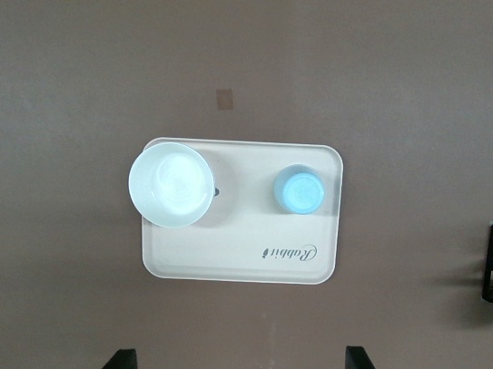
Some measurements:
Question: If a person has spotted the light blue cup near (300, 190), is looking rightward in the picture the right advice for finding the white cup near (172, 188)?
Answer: no

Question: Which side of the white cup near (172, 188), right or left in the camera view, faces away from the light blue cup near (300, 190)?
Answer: left

